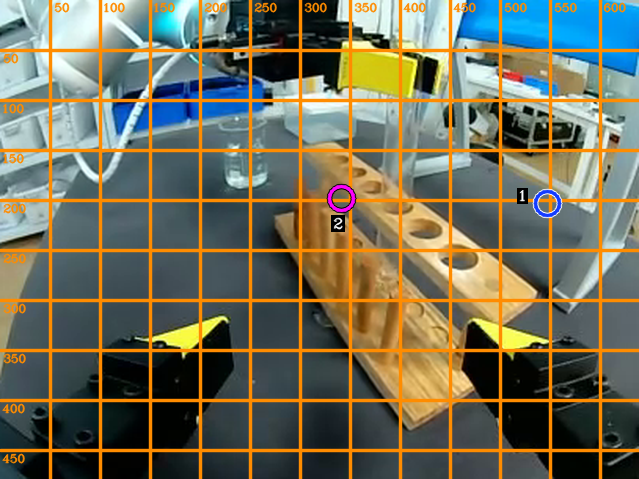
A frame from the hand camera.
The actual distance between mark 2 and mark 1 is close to 29.0 centimeters.
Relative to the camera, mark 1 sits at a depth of 38.1 centimeters.
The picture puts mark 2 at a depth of 40.5 centimeters.
